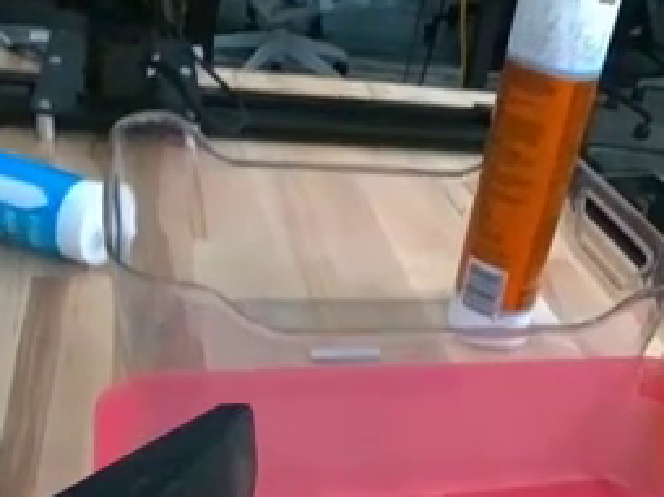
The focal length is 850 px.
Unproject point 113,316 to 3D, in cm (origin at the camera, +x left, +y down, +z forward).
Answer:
(11.4, 3.7, 47.0)

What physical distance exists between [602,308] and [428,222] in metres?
0.146

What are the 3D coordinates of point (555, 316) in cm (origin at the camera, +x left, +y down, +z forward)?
(-14.2, 4.3, 52.2)

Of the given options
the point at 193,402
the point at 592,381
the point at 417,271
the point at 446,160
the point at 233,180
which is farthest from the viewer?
the point at 446,160

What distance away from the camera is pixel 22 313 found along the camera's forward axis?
0.461 metres

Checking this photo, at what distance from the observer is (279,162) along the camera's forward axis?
676mm

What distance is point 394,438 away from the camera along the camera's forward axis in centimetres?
35.8

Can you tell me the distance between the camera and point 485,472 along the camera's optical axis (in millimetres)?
378

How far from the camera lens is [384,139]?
0.728m

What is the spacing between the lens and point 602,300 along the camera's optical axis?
550 millimetres

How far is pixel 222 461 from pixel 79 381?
0.342m

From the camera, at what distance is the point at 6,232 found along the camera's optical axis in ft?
1.642

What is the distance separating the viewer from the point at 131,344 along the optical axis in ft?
1.446

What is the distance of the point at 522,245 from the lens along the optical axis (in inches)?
17.81

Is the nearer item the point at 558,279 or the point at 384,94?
the point at 558,279

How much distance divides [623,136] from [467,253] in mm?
3221

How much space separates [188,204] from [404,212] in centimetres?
15.5

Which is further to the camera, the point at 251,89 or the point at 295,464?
the point at 251,89

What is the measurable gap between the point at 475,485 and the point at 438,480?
19 millimetres

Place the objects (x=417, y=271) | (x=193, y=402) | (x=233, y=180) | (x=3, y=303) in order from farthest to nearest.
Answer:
(x=233, y=180) → (x=417, y=271) → (x=3, y=303) → (x=193, y=402)

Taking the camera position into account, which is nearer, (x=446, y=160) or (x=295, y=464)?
(x=295, y=464)

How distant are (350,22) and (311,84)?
3090 mm

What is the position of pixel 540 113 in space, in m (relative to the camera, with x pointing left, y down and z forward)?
(-0.105, -0.068, 0.421)
